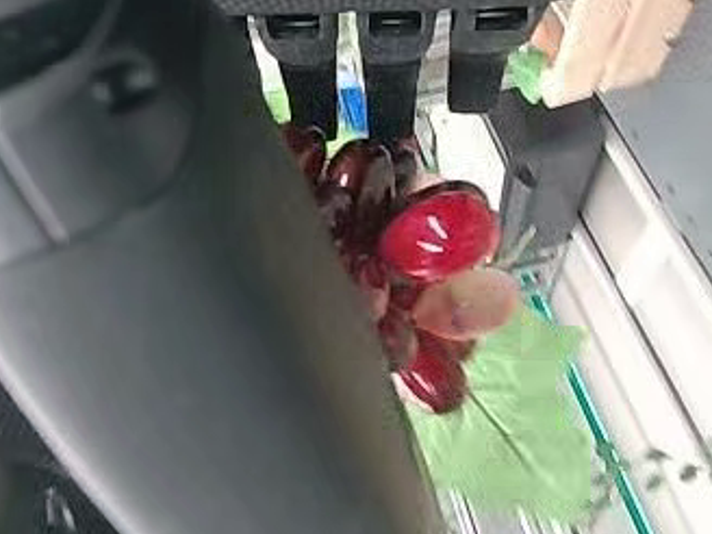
depth separation the spot at (159, 27) to the spot at (693, 5) ... 618 millimetres
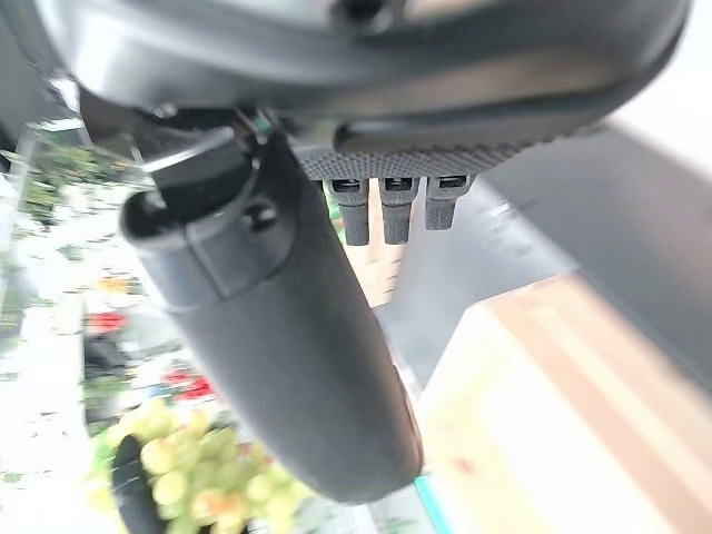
depth separation the spot at (197, 224) to the spot at (490, 249) ... 428 millimetres
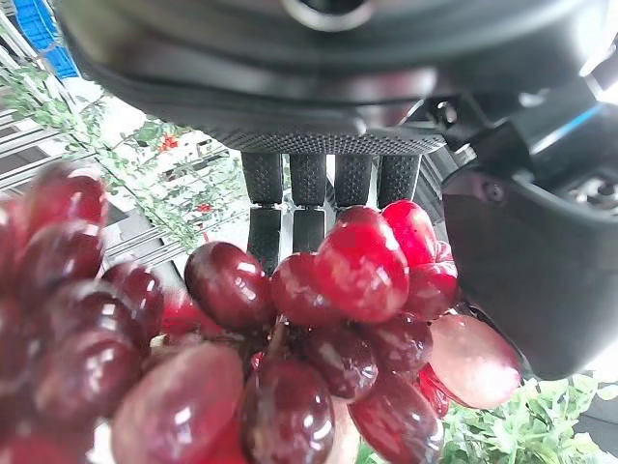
depth separation the spot at (178, 436) to the spot at (260, 146) ... 23 millimetres
